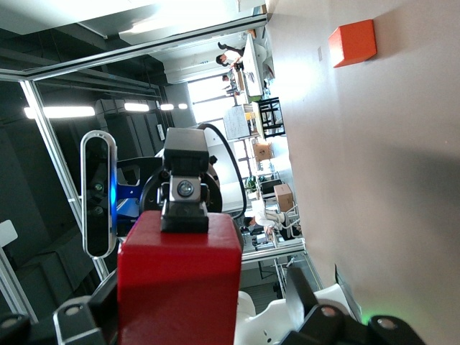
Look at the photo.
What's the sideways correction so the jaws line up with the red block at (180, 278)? Left by 1.1 cm
